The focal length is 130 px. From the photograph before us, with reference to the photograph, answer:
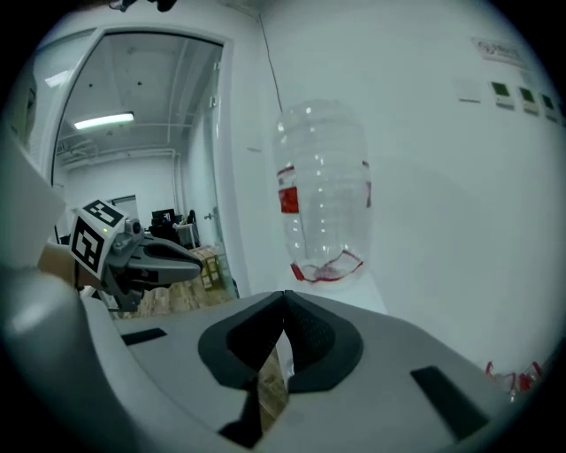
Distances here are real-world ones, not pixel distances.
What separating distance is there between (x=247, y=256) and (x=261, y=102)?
3.262 ft

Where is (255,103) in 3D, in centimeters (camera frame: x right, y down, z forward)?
(-19.0, -79.0, 68.2)

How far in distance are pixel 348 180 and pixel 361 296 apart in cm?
29.7

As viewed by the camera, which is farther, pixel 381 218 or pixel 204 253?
pixel 204 253

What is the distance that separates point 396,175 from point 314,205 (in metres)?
0.336

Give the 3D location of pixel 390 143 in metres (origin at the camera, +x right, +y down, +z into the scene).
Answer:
(0.352, -0.270, 0.332)

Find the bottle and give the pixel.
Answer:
(323,190)

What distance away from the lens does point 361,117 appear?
36.7 cm

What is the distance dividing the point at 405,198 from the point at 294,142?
15.48 inches

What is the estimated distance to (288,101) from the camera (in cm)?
54.7

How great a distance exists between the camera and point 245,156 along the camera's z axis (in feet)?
2.293

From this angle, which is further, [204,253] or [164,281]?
[204,253]

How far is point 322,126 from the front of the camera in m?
0.228

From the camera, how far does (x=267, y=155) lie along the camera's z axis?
74.2cm

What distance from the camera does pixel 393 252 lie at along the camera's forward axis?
0.395 m

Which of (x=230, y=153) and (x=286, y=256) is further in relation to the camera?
(x=286, y=256)

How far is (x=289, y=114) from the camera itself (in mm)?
254

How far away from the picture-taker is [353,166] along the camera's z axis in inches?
9.73
